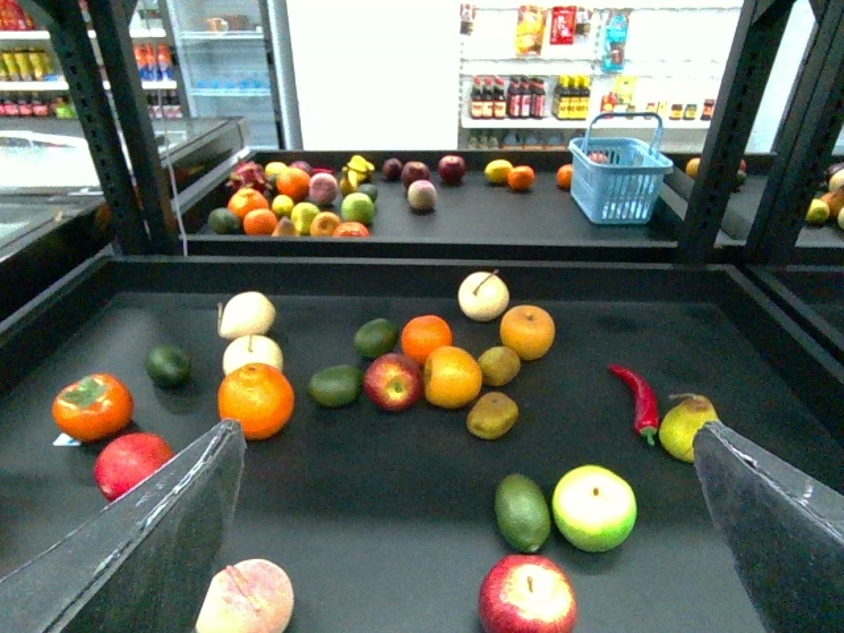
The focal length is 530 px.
In the gripper's forward direction, the gap from the tips to the red apple located at column 525, row 596 measures 8.0 inches.
Lining the jaws up with the red apple located at column 525, row 596 requires a translation of 3.3 inches right and 14.7 inches down.
